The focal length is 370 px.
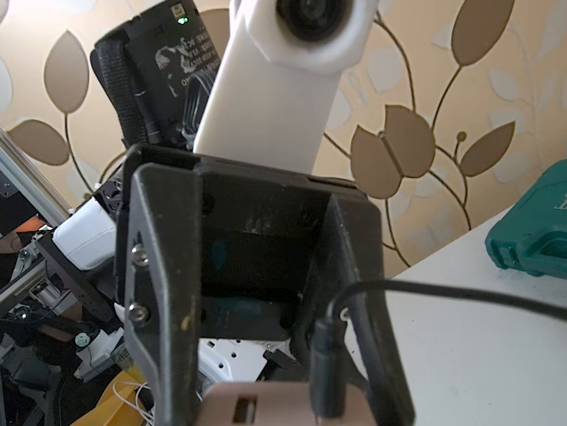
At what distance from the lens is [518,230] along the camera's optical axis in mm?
518

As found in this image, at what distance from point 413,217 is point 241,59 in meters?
0.654

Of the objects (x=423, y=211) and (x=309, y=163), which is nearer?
(x=309, y=163)

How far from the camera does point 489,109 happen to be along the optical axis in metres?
0.673

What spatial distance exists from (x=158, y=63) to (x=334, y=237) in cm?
13.3

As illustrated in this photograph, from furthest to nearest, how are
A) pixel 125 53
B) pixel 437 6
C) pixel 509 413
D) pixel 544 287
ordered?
pixel 437 6 > pixel 544 287 > pixel 509 413 > pixel 125 53

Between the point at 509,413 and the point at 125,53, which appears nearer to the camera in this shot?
the point at 125,53

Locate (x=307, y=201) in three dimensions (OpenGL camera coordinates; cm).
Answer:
(1.0, 0.4, -15.4)

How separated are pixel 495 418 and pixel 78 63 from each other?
744 millimetres

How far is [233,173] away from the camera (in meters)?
0.146

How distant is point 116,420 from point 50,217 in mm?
378

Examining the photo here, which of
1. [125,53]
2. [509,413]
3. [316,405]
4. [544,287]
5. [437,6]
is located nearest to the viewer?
[316,405]

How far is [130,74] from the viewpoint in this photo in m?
0.198

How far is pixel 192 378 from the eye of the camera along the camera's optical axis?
0.090 m

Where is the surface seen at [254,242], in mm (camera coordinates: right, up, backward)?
(-12, -12, -155)

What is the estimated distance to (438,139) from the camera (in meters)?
0.685

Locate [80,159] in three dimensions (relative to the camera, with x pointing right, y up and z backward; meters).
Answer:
(-0.366, 0.088, -0.665)

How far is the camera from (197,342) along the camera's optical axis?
9.7cm

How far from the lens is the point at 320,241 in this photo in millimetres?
156

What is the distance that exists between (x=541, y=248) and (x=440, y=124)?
0.900 ft

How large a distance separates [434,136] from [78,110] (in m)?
0.624

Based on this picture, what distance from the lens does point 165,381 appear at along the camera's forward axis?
0.297 feet
